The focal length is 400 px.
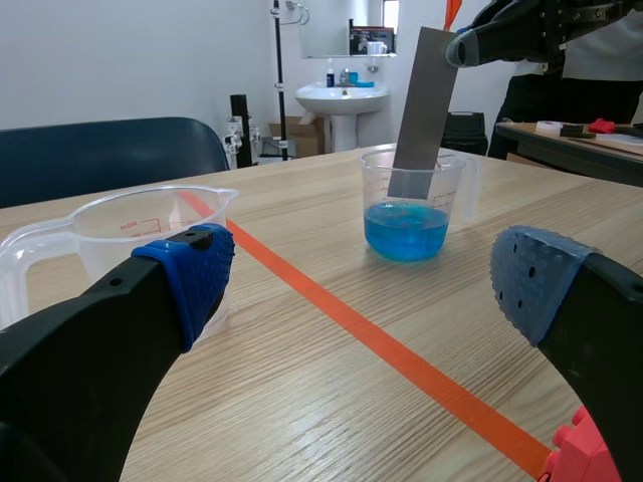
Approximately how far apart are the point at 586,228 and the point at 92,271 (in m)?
0.48

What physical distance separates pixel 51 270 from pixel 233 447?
270 millimetres

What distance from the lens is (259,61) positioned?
7.905ft

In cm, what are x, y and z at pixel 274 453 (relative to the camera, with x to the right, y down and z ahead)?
(-2.4, 9.7, 18.5)

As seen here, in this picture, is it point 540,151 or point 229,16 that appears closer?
point 540,151

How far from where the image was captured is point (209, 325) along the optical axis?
26.5cm

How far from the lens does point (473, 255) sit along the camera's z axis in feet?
1.23

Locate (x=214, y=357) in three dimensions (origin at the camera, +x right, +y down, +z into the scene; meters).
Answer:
(-0.069, 0.068, 0.245)

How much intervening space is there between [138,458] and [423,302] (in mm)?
210

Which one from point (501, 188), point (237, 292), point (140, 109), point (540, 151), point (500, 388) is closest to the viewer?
point (500, 388)

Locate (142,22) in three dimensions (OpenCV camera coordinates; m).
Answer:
(-0.919, -1.136, 1.965)

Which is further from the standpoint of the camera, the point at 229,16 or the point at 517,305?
the point at 229,16

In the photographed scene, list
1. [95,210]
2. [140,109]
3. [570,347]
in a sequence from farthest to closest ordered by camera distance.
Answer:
[140,109] → [95,210] → [570,347]

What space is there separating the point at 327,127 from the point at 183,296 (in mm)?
2736

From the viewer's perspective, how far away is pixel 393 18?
246.1 centimetres

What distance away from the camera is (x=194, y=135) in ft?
2.51

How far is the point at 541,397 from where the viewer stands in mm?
215

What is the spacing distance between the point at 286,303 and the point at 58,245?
152mm

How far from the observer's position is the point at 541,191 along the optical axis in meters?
0.56

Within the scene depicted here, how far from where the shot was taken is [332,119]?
2600 mm

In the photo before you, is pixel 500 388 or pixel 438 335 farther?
pixel 438 335

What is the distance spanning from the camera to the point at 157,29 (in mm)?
2013

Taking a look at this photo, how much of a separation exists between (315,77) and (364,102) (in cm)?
43.1
